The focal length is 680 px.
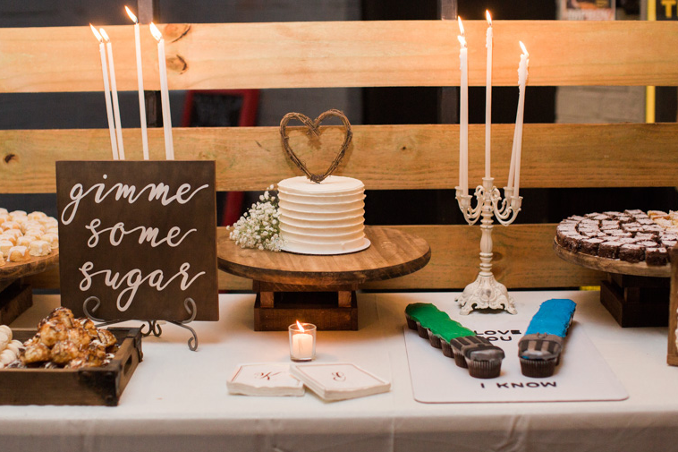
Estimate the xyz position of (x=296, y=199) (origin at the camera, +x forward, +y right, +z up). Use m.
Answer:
(1.90, -0.12, 0.07)

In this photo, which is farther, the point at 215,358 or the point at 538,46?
the point at 538,46

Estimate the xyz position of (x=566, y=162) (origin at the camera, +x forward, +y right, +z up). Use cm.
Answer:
(233, 77, 22)

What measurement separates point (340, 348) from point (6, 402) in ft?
2.67

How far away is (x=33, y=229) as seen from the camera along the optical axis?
6.74 ft

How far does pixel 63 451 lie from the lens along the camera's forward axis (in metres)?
1.44

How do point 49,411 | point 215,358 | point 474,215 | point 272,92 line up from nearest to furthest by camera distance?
point 49,411
point 215,358
point 474,215
point 272,92

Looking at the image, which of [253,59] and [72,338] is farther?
[253,59]

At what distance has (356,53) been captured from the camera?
225cm

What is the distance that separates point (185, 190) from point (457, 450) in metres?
0.91

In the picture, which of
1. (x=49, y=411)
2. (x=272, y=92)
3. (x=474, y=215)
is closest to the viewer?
(x=49, y=411)

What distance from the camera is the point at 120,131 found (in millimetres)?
1904

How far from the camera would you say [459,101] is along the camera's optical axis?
92.6 inches

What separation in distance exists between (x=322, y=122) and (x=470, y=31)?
573 mm

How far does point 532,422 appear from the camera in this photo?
1.48 m

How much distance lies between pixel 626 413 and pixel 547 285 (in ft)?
3.14

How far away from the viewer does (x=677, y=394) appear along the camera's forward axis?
1.56 metres

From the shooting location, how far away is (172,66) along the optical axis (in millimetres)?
2253

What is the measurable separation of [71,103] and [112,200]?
3.11 feet

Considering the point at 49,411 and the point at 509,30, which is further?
the point at 509,30

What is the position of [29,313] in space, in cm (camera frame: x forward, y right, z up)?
(213, -97, -28)

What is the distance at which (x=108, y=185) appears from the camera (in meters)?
1.77

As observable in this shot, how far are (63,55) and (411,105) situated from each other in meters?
1.22
